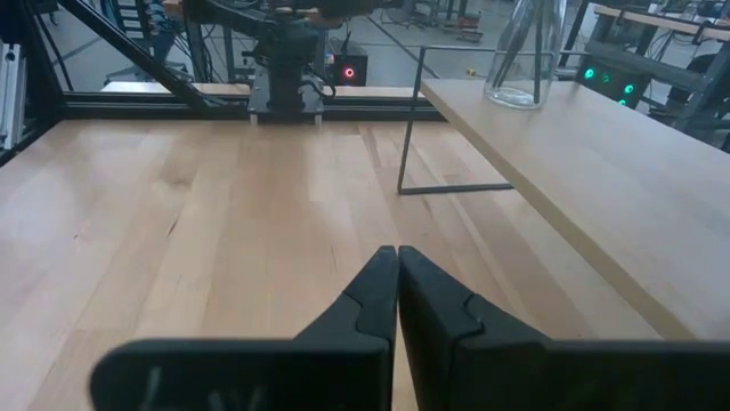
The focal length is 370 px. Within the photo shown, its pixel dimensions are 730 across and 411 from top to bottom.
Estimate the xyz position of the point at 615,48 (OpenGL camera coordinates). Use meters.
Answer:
(2.189, 1.368, -3.210)

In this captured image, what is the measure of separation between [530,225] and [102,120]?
0.643m

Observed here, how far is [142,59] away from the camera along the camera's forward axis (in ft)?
1.805

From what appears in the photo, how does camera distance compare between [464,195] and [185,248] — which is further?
[464,195]

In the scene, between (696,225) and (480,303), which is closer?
(480,303)

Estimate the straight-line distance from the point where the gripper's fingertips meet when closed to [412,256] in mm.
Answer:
14

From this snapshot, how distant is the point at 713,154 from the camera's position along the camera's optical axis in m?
0.282

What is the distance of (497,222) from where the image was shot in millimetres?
441

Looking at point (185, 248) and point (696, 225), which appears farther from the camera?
point (185, 248)

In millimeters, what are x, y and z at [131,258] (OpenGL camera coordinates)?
(-218, -50, -344)

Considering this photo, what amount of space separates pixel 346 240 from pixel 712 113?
3.543 meters

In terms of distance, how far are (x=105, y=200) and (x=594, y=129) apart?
0.497 metres

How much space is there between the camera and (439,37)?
4.077 meters

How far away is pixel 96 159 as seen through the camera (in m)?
0.483

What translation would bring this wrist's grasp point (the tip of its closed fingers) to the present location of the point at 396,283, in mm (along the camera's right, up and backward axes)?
(-3, 0, 21)

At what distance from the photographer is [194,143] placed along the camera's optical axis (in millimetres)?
536

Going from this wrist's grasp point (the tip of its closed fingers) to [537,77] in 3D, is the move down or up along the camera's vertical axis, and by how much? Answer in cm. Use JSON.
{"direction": "up", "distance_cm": 13.4}

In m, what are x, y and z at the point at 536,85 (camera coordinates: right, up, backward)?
(0.156, 0.109, -0.336)

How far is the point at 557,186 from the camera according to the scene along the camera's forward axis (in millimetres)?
223

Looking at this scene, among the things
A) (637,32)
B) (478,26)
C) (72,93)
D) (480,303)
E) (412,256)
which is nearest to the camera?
(480,303)

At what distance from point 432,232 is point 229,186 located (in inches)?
9.83

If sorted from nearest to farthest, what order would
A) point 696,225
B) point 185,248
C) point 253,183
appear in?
point 696,225, point 185,248, point 253,183

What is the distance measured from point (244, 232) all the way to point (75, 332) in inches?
6.27

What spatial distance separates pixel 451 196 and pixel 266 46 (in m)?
0.360

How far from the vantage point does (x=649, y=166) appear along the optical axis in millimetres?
254

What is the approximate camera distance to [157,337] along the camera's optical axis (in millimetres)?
280

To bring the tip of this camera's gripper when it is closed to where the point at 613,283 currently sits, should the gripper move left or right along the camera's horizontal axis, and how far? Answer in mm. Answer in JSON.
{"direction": "right", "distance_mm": 105}
